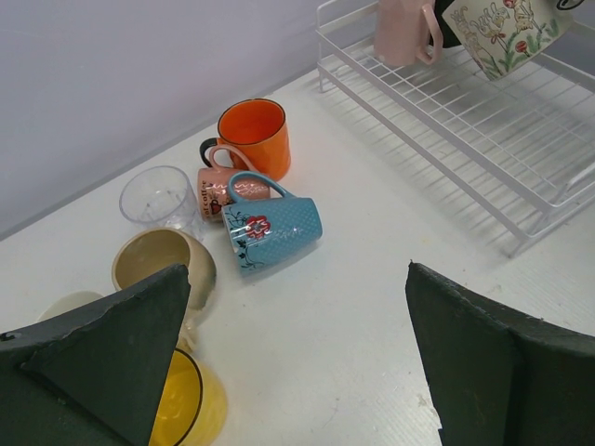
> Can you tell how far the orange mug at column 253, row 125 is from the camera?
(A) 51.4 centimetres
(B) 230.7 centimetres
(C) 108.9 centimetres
A
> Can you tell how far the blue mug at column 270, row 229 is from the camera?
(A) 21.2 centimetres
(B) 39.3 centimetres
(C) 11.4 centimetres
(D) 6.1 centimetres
B
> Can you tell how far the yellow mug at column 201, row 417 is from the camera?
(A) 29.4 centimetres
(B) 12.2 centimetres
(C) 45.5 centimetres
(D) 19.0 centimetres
A
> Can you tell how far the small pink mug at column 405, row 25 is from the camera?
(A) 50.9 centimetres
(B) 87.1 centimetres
A
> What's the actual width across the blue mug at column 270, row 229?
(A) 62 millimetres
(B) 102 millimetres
B
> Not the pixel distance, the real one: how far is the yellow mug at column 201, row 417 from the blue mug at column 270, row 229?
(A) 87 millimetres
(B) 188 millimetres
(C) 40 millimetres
B
